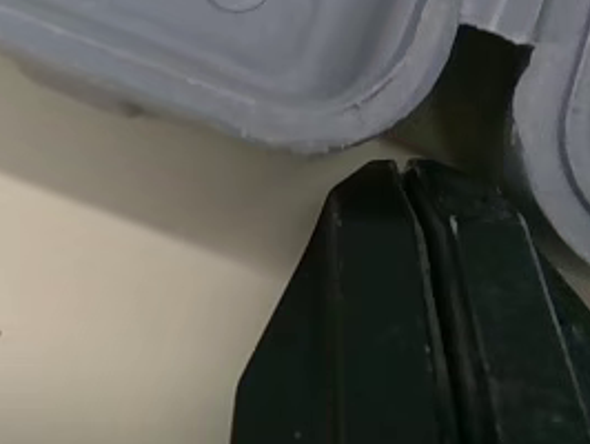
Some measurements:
What's the z-distance of the spot at pixel (58, 256) from the camera (cm)? Leave out the unit. 9.9
Looking at this photo, what's the depth of the spot at pixel (389, 192) (cm)? Leave out the unit. 8.4
What's the range from the camera to the spot at pixel (509, 9) (cm)? Leave out the unit. 8.0
Can you see whether the spot at pixel (369, 356) or the spot at pixel (167, 16) is farther from the camera? spot at pixel (167, 16)
Give me the depth of the spot at pixel (94, 431). Answer in cm. Leave out the unit. 9.8
How much distance separates the camera from the spot at pixel (571, 69) (cm)? Leave out the unit. 7.9
So how far is the spot at pixel (571, 69) from the spot at pixel (58, 256) (cm)? Leave out the unit. 5.8
